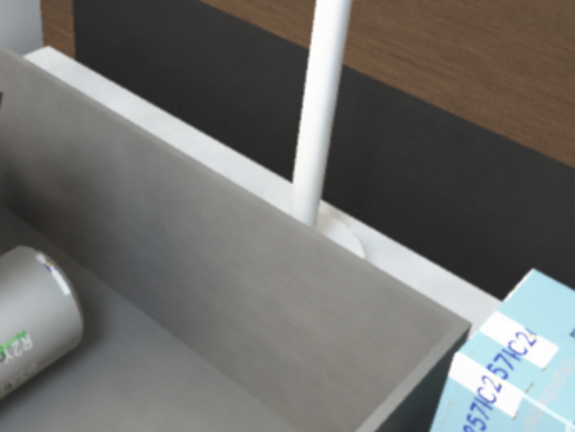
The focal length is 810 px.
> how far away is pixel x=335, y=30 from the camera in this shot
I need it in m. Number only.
0.554
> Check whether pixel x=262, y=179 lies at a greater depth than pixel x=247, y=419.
Yes
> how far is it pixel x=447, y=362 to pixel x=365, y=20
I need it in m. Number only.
2.200
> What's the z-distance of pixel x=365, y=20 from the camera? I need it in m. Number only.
2.512
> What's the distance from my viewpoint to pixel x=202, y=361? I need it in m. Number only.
0.606
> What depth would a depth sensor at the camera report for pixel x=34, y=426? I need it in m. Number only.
0.546
